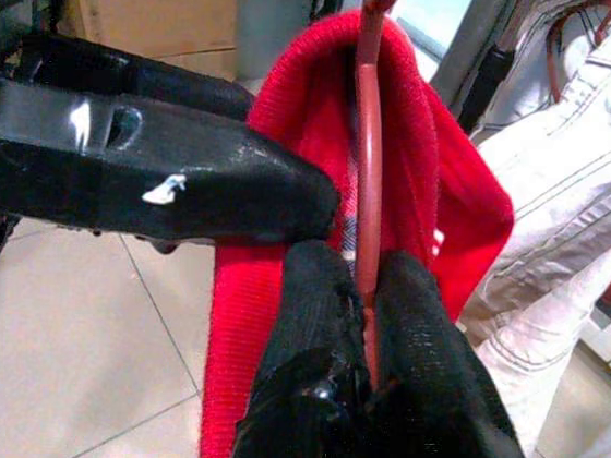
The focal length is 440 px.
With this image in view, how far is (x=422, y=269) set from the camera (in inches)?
3.60

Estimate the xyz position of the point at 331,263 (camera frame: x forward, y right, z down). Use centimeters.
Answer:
(8.9, 0.5, 0.7)

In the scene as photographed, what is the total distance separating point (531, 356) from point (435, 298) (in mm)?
350

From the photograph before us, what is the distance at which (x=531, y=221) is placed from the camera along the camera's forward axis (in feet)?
1.132

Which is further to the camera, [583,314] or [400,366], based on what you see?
[583,314]

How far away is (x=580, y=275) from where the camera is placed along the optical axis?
32.1cm

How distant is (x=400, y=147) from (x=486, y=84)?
42.8 cm

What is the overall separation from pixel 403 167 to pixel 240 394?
0.212 feet

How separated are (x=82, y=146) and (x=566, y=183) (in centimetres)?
33.5

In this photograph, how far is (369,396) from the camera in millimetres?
62

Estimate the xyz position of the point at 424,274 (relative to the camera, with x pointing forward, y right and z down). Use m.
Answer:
(0.090, 0.025, 0.009)

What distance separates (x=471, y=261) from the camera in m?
0.148

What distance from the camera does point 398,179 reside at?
4.27 inches

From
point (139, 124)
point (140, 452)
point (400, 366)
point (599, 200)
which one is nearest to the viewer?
point (400, 366)

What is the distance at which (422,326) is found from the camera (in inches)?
2.61

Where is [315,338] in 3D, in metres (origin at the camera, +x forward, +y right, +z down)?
(0.063, 0.002, 0.016)

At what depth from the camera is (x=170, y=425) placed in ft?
2.712

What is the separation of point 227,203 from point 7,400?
95.9 cm

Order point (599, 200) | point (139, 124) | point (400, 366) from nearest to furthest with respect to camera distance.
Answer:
point (400, 366), point (139, 124), point (599, 200)

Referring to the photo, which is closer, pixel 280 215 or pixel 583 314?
pixel 280 215

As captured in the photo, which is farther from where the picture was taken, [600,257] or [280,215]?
[600,257]

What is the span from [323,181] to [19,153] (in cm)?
5.9

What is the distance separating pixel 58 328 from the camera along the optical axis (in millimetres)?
908
